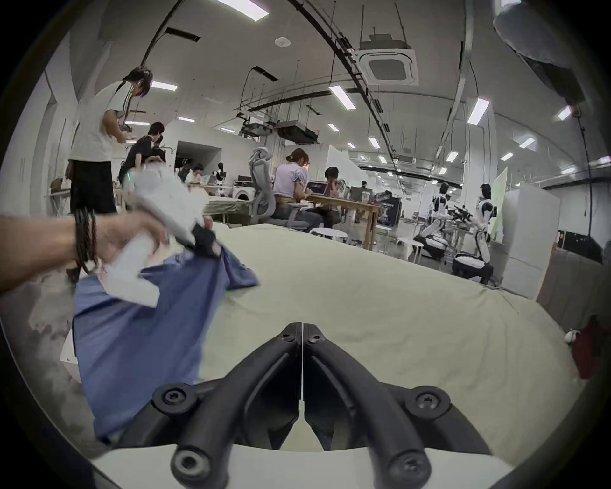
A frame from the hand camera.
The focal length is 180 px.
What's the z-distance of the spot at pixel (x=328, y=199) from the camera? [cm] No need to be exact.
roughly 198 cm
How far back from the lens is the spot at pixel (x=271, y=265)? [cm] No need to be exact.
roughly 61 cm
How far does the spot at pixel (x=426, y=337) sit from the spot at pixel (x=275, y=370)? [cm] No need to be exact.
roughly 41 cm
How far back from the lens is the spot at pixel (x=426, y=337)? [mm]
roughly 316 mm
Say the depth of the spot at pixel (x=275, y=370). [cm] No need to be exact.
roughly 7 cm
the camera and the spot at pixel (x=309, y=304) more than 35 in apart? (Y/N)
N
